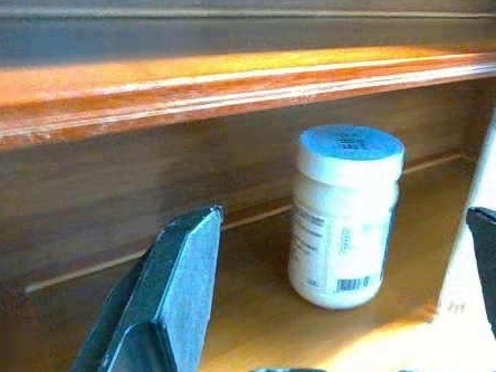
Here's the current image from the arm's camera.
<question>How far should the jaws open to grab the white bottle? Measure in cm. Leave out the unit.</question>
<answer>6.4</answer>
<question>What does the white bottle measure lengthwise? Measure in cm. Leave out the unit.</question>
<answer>12.3</answer>
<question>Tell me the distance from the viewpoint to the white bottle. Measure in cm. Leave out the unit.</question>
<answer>26.5</answer>
